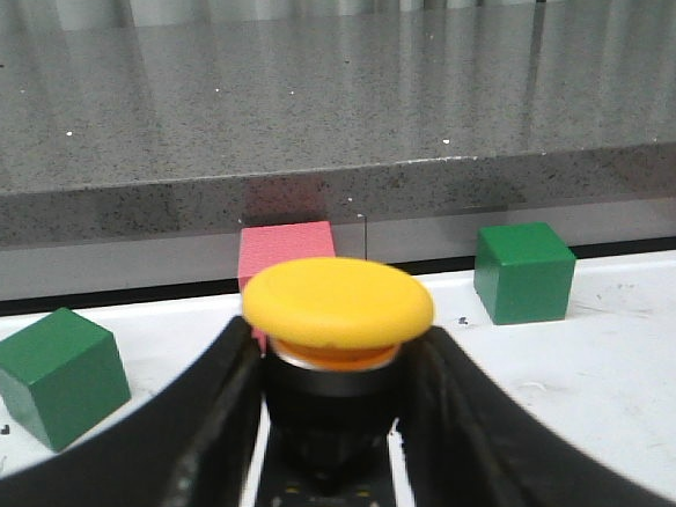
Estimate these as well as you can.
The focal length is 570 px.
Input: Does the camera see the spot at pixel 261,267 from a shorter distance than the spot at pixel 188,158? Reply YES or NO.
Output: YES
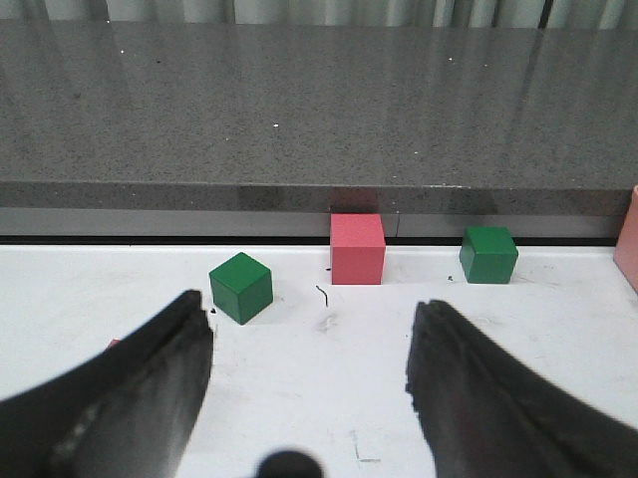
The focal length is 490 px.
Input: Does the camera see the spot at pixel 129,254 from a shorter distance than the spot at pixel 149,398? Reply YES or NO.
Output: NO
